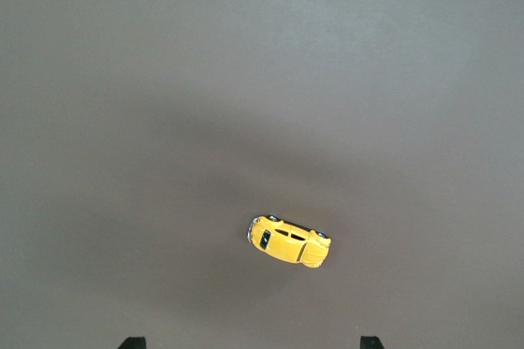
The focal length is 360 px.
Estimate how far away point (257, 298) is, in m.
0.535
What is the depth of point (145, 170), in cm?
47.3
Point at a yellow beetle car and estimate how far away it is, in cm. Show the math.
Location: (289, 242)
Endpoints: (248, 228), (326, 255)
Size in pixels = √((326 − 248)² + (255 − 228)²) = 83 px
Actual size ≈ 10.9 cm
Depth = focal length × actual size / size in pixels = 360 × 10.9 / 83 = 47.3 cm
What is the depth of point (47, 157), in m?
0.474
